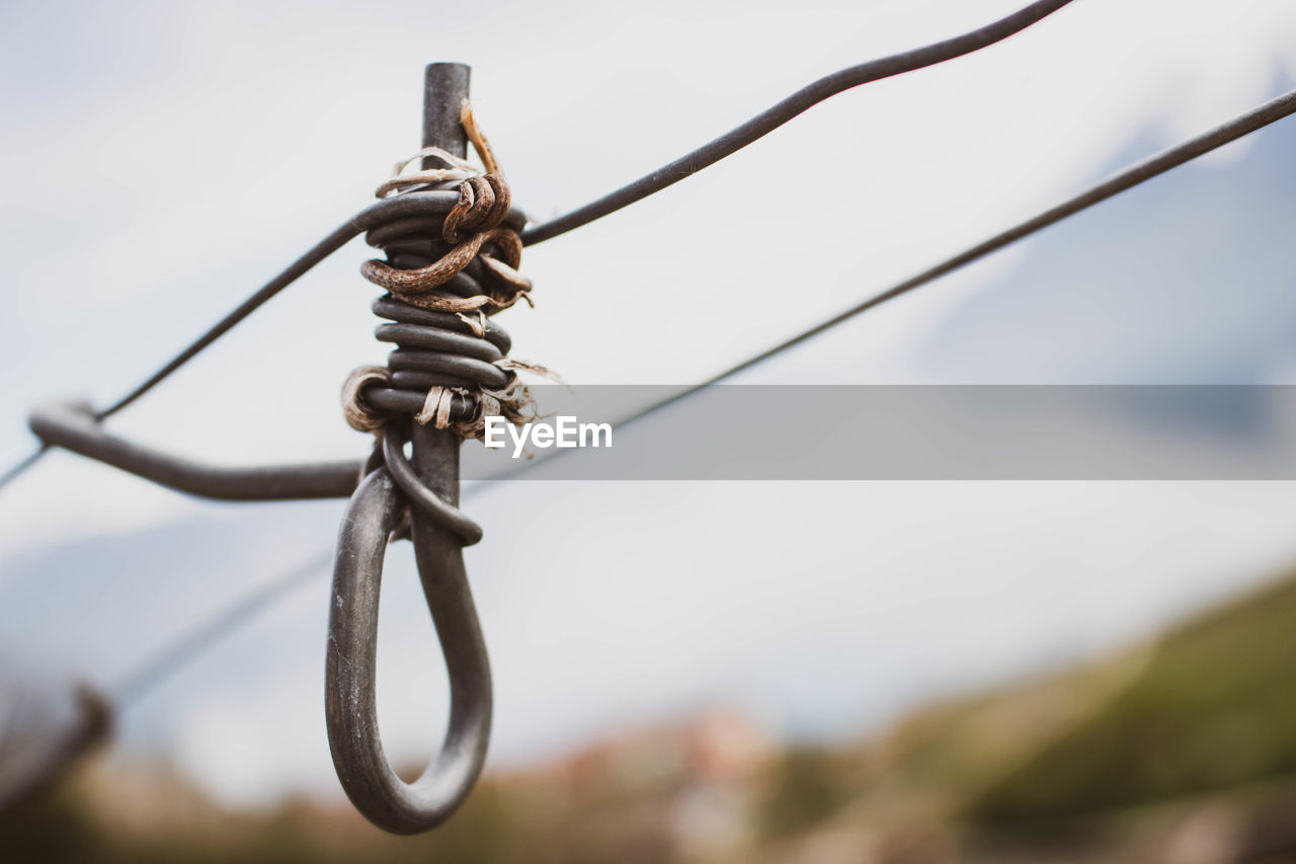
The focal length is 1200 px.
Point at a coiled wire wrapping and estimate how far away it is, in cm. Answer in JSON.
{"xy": [443, 324], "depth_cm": 12.2}
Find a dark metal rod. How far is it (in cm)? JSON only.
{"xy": [433, 577], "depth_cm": 12.2}
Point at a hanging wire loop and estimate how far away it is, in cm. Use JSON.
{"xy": [424, 479], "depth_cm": 12.2}
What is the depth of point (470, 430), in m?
0.123
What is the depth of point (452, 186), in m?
0.121
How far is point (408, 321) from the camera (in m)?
0.122
